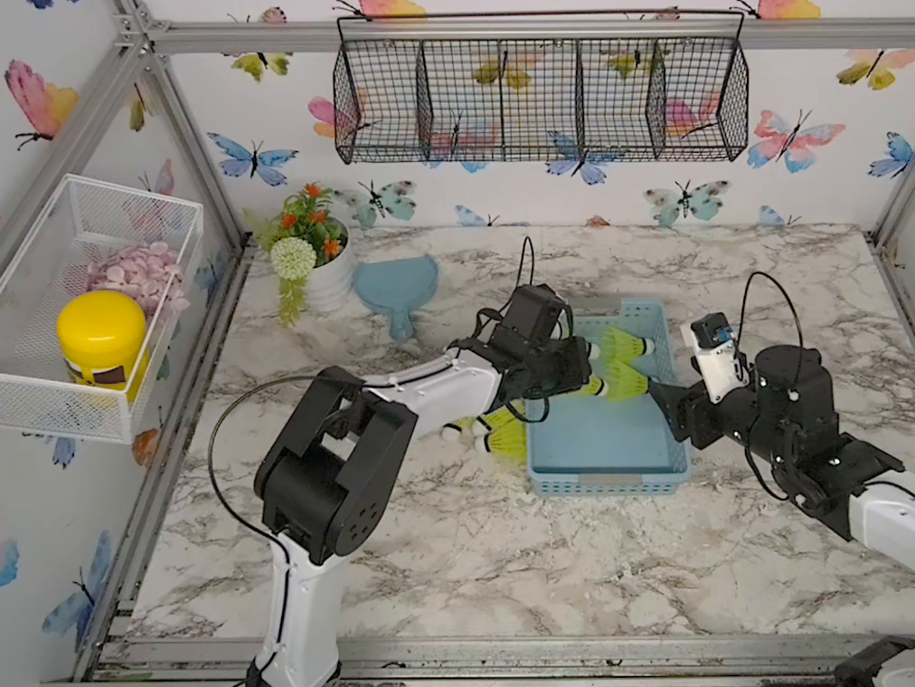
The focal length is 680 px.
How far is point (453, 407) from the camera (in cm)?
66.2
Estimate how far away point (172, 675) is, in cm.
81.3
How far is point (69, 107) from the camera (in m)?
0.831
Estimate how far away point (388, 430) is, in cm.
53.3
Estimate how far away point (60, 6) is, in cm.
82.4
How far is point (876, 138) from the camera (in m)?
1.114
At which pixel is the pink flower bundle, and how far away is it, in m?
(153, 272), 0.705 m
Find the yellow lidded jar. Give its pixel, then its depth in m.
(100, 335), 0.641 m
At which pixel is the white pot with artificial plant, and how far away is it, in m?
(306, 245), 1.015 m
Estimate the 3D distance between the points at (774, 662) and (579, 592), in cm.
24.6
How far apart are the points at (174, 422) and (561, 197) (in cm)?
72.6
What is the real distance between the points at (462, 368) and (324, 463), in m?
0.178
